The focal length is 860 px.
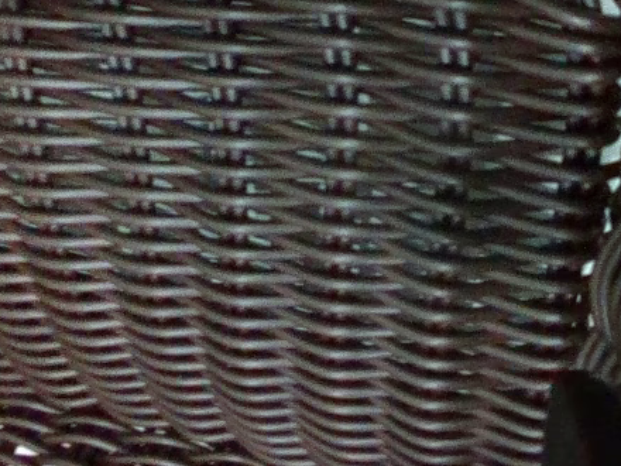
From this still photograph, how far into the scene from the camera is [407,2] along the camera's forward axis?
0.556ft

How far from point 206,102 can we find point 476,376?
0.09 m

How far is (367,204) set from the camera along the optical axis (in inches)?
7.51

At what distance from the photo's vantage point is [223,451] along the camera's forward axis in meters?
0.24

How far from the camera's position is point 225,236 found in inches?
8.11

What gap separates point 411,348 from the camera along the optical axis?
201 mm

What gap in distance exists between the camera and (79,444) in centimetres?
25.0

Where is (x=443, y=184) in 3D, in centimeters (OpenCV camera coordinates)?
(2.9, -1.0, 18.4)

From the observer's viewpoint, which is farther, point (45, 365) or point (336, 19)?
point (45, 365)

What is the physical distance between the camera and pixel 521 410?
0.20m

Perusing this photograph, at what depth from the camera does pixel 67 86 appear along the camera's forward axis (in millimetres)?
201

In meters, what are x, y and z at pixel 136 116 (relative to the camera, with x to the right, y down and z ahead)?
(-0.040, -0.027, 0.198)

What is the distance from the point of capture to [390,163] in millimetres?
185

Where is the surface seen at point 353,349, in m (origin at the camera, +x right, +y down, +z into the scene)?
(0.010, 0.028, 0.207)

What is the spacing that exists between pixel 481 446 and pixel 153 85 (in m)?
0.11

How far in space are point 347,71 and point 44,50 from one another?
73 millimetres

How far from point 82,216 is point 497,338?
106mm

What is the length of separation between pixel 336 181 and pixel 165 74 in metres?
0.04

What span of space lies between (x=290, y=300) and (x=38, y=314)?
0.08 meters
